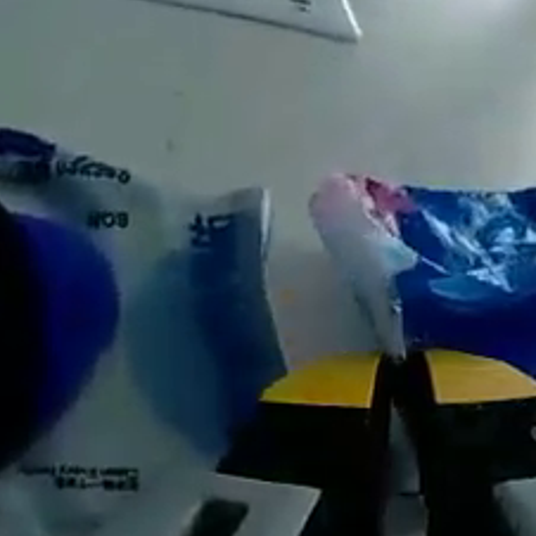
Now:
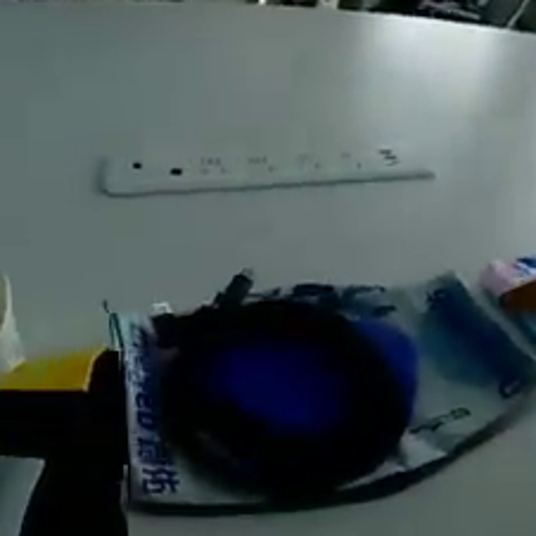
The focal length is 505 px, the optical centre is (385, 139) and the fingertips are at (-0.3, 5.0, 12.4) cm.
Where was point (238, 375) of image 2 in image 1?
out of view
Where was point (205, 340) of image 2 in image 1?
out of view
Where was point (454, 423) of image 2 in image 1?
[98, 492]
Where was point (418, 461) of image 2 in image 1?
[1, 533]
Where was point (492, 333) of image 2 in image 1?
[260, 337]
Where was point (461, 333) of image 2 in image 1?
[210, 314]
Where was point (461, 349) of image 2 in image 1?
[192, 347]
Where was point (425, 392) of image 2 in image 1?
[90, 404]
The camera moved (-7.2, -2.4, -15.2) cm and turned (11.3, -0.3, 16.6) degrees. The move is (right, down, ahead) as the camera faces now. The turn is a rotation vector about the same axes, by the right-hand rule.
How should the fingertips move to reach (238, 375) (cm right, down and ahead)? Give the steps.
In image 1: out of view, so can't triangulate
Estimated depth ≈ 21.1 cm
Right of the camera ≈ -6.9 cm
Down from the camera ≈ 11.1 cm
From the fingertips = (right, down, depth) - fingertips = (-6.9, 11.1, 21.1) - (-0.3, 5.0, 12.4) = (-6.6, 6.1, 8.7) cm
If I closed now, would that point be between the fingertips? no
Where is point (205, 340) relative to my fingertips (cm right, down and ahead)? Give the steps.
In image 1: out of view, so can't triangulate
Estimated depth ≈ 21.7 cm
Right of the camera ≈ -8.7 cm
Down from the camera ≈ 9.6 cm
From the fingertips = (right, down, depth) - fingertips = (-8.7, 9.6, 21.7) - (-0.3, 5.0, 12.4) = (-8.4, 4.6, 9.3) cm
If I closed now, would that point be between the fingertips? no
